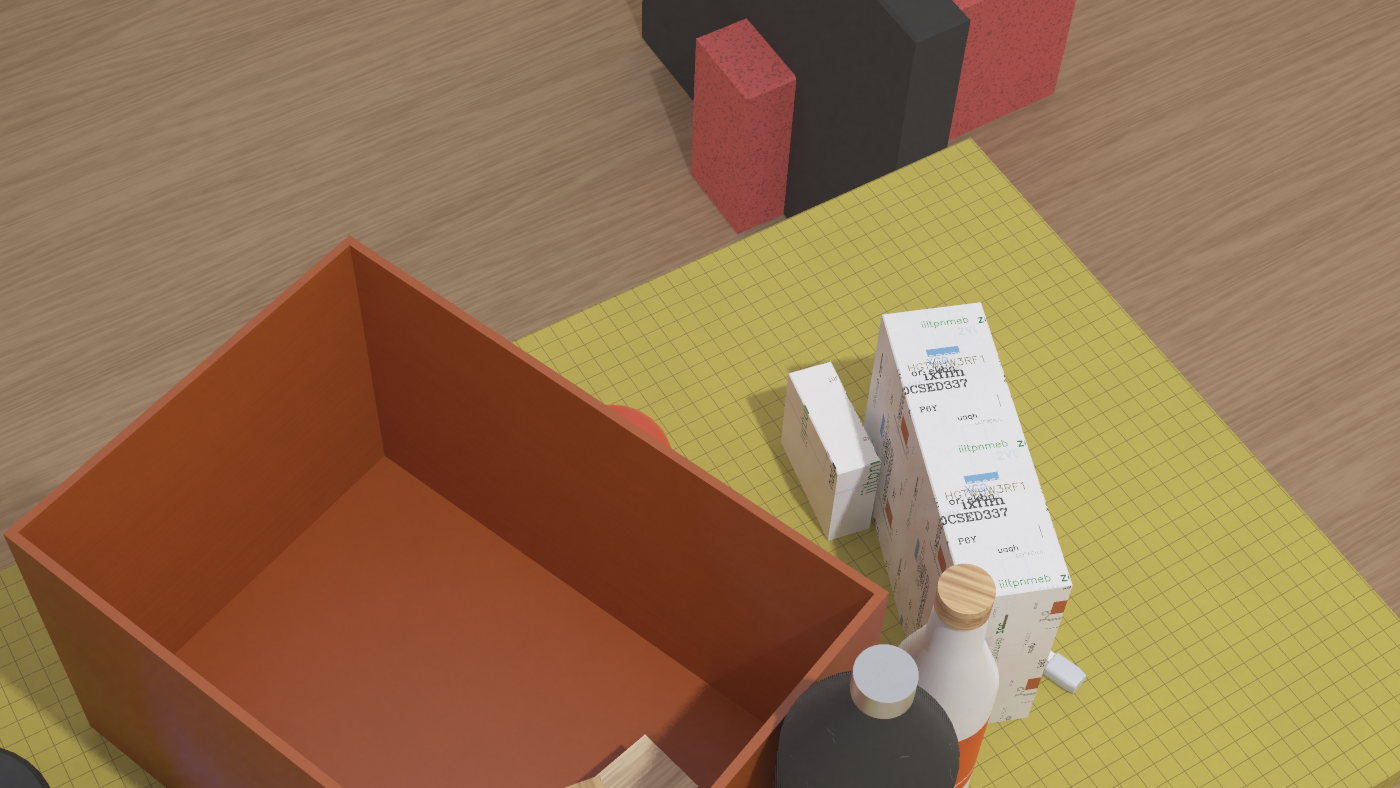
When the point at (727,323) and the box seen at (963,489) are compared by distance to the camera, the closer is the box seen at (963,489).
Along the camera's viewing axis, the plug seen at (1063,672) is 1.30 metres out.
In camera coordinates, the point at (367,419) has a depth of 1.34 metres.
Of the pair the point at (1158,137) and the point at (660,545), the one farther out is the point at (1158,137).
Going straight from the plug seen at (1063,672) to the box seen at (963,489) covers 0.17 metres.
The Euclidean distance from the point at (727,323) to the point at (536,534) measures 0.24 metres.
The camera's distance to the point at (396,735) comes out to 1.27 metres.
